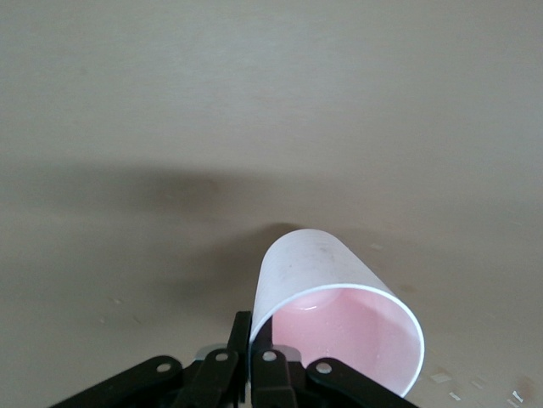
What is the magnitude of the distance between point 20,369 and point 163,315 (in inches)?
4.23

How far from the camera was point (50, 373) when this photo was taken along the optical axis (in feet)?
0.79

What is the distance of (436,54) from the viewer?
0.755 feet

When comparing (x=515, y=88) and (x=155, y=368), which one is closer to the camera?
(x=155, y=368)

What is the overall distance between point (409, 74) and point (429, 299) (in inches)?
7.21

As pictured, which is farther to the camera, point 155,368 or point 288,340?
point 288,340

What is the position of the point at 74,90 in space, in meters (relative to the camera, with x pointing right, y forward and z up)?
(-0.123, 0.200, 0.072)

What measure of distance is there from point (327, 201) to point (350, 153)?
0.04 m

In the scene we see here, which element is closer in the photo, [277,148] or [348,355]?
[348,355]

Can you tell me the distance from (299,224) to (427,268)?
11.7 centimetres

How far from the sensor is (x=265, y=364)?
0.371 ft

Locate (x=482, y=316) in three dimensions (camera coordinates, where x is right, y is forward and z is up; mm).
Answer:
(187, 293, -98)

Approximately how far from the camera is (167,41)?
0.20m

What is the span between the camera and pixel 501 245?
278 mm

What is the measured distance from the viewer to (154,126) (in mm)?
213

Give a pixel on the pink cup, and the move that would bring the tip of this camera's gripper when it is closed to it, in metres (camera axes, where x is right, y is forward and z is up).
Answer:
[334, 314], offset (0.047, 0.036, -0.003)

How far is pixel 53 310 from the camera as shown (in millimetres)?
231

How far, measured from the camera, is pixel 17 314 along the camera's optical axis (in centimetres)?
22.7
